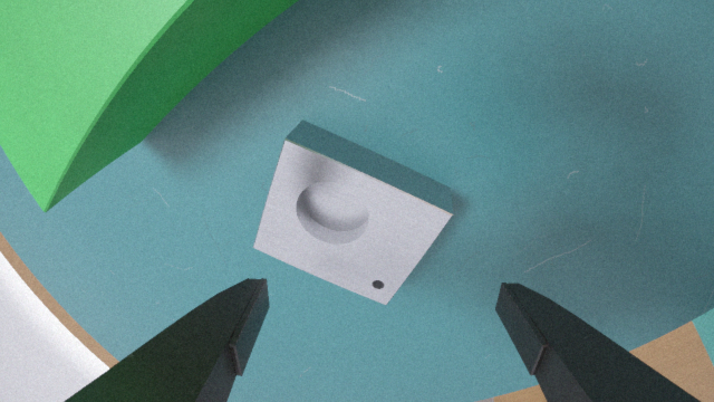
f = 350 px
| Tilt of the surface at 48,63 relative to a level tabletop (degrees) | 0 degrees |
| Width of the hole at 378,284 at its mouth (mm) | 5 millimeters |
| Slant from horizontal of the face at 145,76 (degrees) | 90 degrees |
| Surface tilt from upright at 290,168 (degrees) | 90 degrees |
